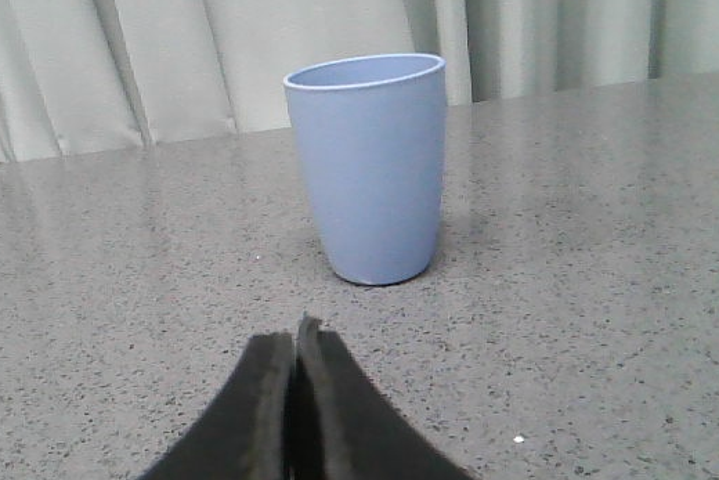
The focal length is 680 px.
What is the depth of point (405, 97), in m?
0.296
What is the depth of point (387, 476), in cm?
7.3
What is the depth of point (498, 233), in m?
0.384
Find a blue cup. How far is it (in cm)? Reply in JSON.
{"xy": [367, 115], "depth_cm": 29.7}
